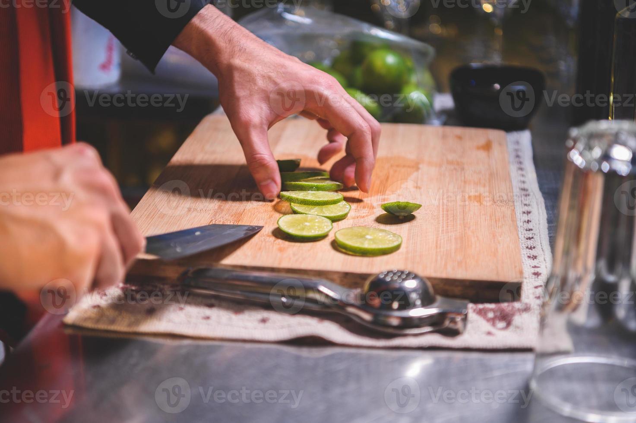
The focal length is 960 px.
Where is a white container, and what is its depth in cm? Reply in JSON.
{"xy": [93, 53], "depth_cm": 109.9}
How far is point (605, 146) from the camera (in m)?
0.560
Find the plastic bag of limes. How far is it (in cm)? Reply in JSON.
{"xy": [355, 59], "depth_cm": 108.1}
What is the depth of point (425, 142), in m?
0.918
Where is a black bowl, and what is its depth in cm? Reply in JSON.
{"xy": [496, 95], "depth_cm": 96.3}
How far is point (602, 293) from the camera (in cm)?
58.2
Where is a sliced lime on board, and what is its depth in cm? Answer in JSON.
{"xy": [368, 241], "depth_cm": 69.9}
